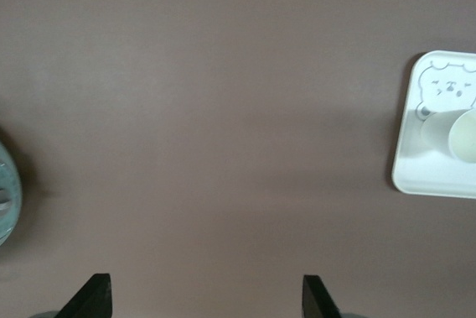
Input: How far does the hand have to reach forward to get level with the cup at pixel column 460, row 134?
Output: Estimated 284 millimetres.
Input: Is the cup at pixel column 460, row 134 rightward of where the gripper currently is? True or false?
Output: True.
